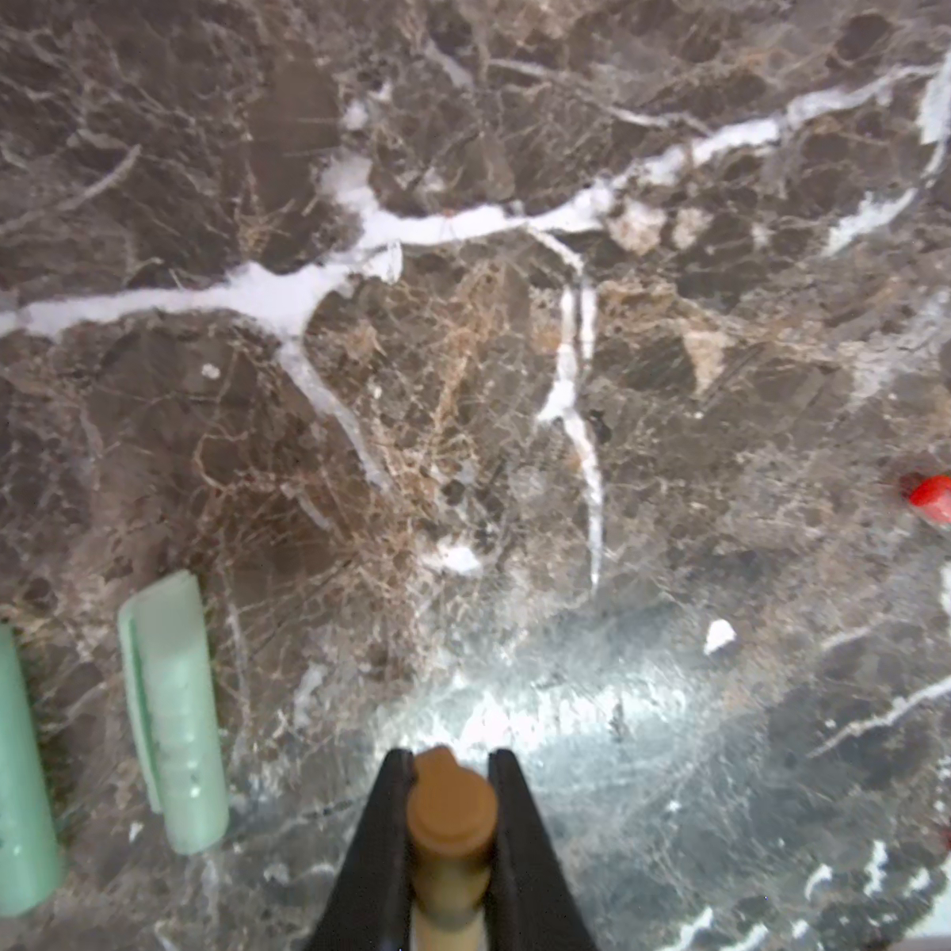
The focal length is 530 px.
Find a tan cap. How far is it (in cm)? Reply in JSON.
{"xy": [453, 803], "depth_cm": 7.3}
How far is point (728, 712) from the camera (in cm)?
15.9
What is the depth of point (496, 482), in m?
0.130
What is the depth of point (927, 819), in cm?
18.7
